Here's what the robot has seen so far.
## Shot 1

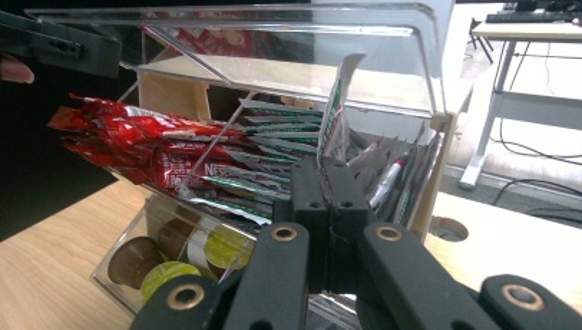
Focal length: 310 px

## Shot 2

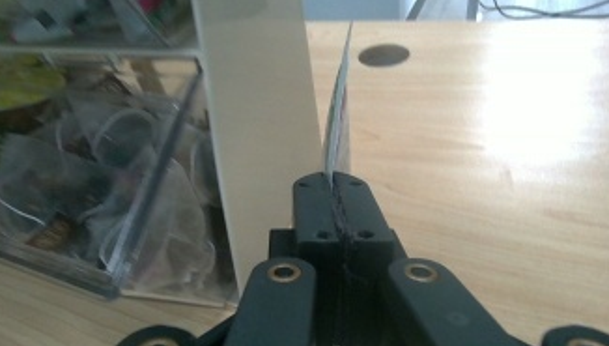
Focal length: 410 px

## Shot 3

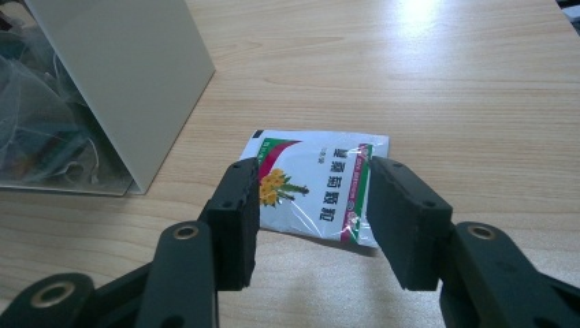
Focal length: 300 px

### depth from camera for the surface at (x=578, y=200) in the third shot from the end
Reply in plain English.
Estimated at 1481 mm.

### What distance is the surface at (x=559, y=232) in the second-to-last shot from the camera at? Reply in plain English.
Roughly 221 mm from the viewpoint.

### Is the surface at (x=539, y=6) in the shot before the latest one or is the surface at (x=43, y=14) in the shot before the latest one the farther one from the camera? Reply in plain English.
My answer is the surface at (x=539, y=6) in the shot before the latest one.

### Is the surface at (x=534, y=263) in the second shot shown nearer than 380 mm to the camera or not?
Yes

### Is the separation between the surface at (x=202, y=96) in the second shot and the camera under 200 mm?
Yes

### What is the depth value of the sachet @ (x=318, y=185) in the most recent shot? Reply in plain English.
It's about 153 mm away.

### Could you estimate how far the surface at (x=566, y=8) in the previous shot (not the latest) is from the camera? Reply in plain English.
Roughly 1869 mm.

